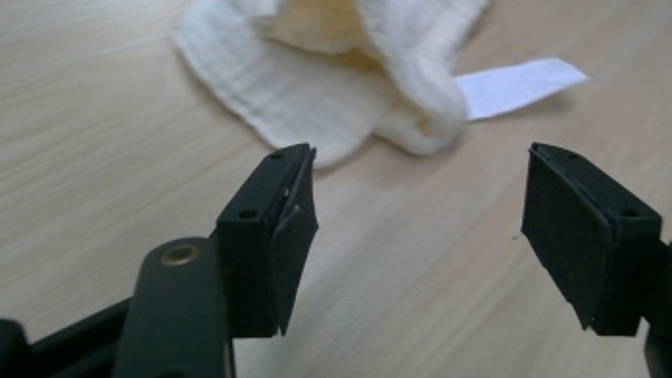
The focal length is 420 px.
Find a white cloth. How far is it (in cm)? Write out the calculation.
Position in the image: (321, 39)
Edge pixels: (175, 42), (461, 42)
Apparent size = 461 - 175 = 286 px
Actual size ≈ 14.3 cm
Depth = focal length * actual size / apparent size = 420 * 14.3 / 286 = 21.0 cm
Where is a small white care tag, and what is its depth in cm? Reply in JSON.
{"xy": [504, 89], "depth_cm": 20.8}
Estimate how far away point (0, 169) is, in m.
0.138
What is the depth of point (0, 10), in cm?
17.5
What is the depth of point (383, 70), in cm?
19.7
